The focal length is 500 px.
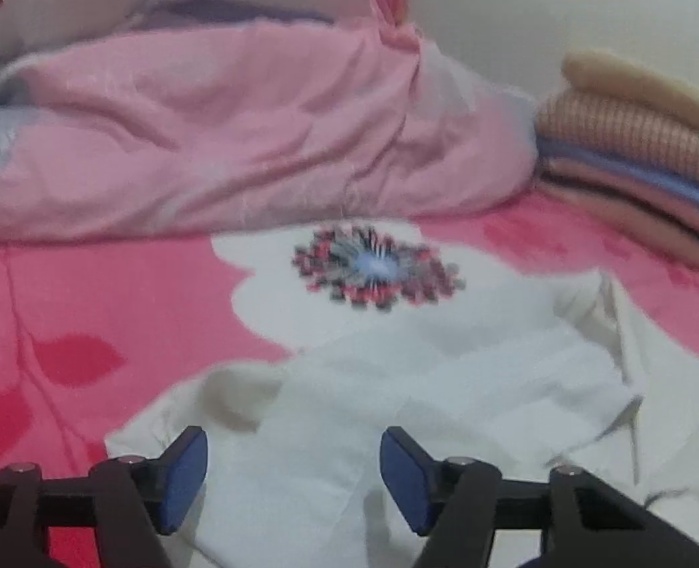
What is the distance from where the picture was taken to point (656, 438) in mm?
220

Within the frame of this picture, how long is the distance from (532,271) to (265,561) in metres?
0.365

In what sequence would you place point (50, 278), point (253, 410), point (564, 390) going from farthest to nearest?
point (50, 278) → point (564, 390) → point (253, 410)

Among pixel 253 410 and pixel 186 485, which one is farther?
pixel 253 410

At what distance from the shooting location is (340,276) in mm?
365

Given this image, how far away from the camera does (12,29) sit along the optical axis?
1.216 feet

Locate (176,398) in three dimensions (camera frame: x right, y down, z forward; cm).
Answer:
(-7.3, 4.8, 19.7)

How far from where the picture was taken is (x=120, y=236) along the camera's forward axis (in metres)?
0.352

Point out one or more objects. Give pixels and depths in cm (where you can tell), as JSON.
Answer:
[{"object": "puffy pink blanket", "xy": [190, 132], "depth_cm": 43.4}, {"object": "white shirt", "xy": [436, 399]}]

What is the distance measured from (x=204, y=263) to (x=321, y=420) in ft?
0.641

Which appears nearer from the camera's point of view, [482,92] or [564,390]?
[564,390]

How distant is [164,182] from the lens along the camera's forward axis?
0.373 m

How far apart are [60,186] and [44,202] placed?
0.063 feet

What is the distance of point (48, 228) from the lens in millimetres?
328

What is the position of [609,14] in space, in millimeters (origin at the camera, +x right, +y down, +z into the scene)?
(851, -863, 1257)

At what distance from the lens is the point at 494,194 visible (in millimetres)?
553

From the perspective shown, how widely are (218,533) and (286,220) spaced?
1.006ft

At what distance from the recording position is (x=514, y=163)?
596 millimetres
